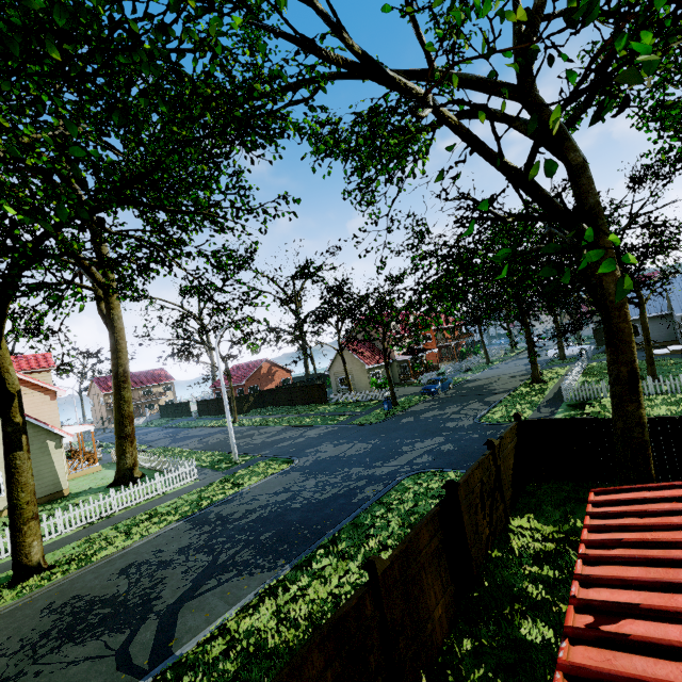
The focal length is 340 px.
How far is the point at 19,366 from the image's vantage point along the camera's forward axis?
24.0 m

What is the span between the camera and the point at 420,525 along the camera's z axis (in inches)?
236

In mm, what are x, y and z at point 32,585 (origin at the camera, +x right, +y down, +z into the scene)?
(-9831, 7794, 10867)

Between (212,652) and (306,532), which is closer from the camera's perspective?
(212,652)

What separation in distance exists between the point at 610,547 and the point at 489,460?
23.1 ft

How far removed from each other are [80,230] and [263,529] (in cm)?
1132

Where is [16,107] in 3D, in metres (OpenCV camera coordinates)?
(-5.98, -4.31, 6.28)

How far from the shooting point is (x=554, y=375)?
98.5 ft

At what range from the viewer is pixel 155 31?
191 inches

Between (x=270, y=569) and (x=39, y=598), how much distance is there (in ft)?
23.6

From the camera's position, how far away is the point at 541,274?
8.38 ft

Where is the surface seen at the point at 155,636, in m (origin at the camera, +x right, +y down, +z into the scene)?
(-4.18, 6.65, 7.67)

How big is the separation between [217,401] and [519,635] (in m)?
47.2

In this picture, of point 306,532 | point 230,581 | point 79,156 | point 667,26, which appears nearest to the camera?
point 79,156

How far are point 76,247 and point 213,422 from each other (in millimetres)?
36245

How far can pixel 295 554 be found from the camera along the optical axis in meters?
9.90

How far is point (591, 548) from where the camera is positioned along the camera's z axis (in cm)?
250

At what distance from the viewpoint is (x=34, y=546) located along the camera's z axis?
37.9 feet

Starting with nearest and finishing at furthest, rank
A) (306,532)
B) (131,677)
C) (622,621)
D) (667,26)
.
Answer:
(622,621), (667,26), (131,677), (306,532)

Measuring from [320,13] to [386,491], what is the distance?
519 inches

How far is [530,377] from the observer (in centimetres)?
3159

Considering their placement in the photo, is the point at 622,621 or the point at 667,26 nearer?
the point at 622,621

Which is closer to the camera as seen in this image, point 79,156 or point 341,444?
point 79,156
